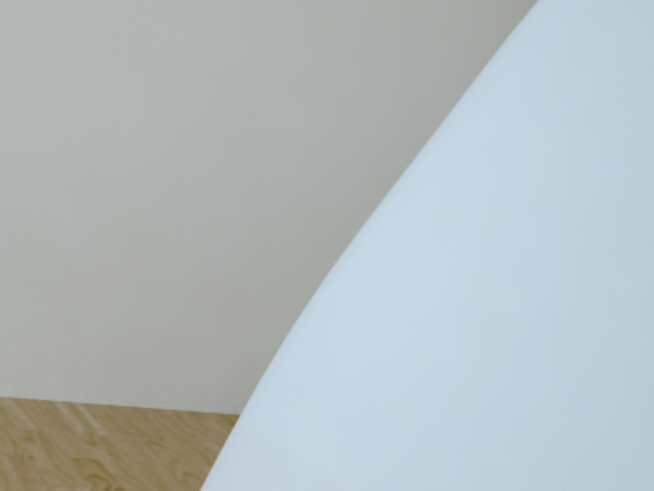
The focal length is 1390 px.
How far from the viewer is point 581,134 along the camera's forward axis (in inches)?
16.1

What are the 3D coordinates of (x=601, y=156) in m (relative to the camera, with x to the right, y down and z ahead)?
(0.08, -0.03, 0.40)

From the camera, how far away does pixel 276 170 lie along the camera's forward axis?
3.78 m

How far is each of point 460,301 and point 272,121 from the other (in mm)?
3356

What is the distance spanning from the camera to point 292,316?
3859mm

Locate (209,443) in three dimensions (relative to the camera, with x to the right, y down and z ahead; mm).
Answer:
(-294, 492, 3453)

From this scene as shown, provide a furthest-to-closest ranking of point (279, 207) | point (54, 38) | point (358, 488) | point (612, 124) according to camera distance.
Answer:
1. point (279, 207)
2. point (54, 38)
3. point (358, 488)
4. point (612, 124)

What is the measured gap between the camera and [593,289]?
0.38 metres

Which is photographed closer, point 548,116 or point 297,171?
point 548,116

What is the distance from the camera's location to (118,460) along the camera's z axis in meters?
3.14

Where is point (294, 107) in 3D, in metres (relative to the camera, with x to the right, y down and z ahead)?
(-0.09, -0.38, 3.78)

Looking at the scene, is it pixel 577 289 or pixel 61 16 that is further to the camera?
pixel 61 16

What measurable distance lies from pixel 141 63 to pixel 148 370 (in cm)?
82

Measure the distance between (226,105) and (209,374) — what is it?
0.73 meters

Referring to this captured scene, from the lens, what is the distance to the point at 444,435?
16.2 inches

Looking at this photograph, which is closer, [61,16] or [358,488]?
[358,488]

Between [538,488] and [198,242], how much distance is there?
3.37 m

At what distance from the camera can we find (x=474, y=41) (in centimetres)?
396

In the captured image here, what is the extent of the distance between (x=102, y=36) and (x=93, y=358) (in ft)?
2.77

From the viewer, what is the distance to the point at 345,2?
3.79 meters

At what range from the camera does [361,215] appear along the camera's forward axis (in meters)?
3.90

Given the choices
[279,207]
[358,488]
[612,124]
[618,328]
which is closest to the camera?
[618,328]

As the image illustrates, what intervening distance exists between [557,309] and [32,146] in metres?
3.24
